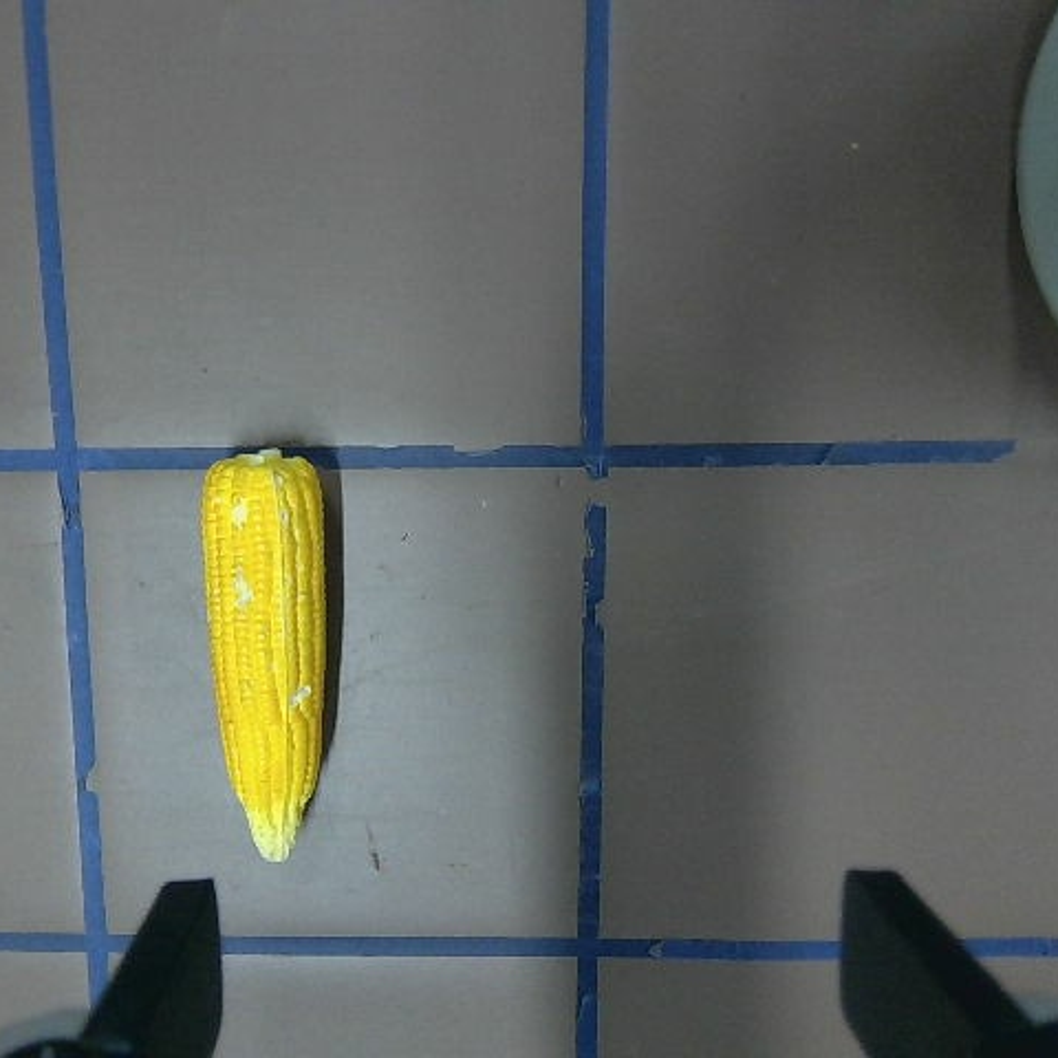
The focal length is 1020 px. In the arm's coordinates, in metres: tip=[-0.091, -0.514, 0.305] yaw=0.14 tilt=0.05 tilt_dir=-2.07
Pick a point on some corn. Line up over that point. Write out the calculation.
Corn: at (263, 501)
Spot straight below the gripper: (492, 557)
Gap right in the picture ~ -0.095 m
Gap up in the picture ~ 0.031 m
Picture right, in the arm's axes = (cos(yaw), sin(yaw)) = (cos(0.14), sin(0.14)) = (0.990, 0.140)
Picture up, in the arm's axes = (-sin(yaw), cos(yaw)) = (-0.140, 0.990)
Move = gap right * picture right + gap up * picture up = -0.095 * (0.990, 0.140) + 0.031 * (-0.140, 0.990) = (-0.098, 0.017) m
Goal = tip + move = (-0.091, -0.514) + (-0.098, 0.017) = (-0.189, -0.497) m
Distance to move = sqrt((-0.098)**2 + 0.017**2) = 0.099 m
Lined up before the move (within 0.02 m)? 0.099 >= 0.02, so no
